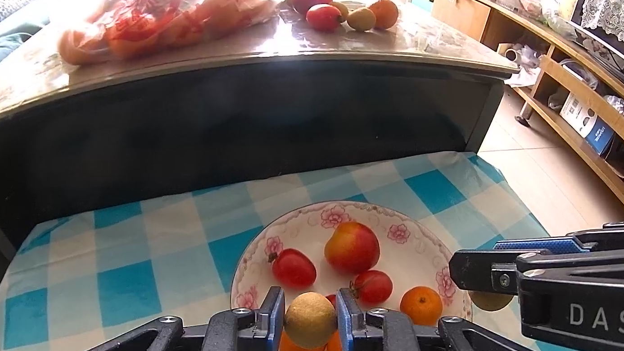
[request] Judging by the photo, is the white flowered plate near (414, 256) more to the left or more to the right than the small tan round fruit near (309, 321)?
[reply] right
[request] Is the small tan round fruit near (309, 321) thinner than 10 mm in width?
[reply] no
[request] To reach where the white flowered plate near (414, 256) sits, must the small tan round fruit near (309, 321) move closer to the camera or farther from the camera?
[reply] farther
